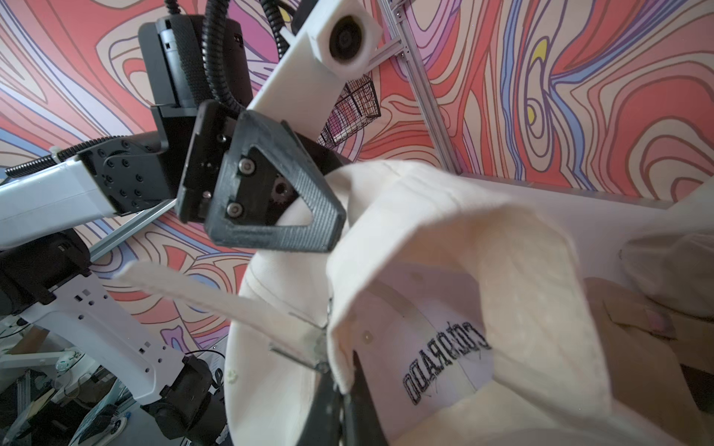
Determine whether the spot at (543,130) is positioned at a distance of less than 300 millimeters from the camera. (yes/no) no
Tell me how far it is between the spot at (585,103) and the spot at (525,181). 20.0 centimeters
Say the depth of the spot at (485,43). 49.4 centimeters
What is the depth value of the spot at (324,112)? 16.5 centimeters
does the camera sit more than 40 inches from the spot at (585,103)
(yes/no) no
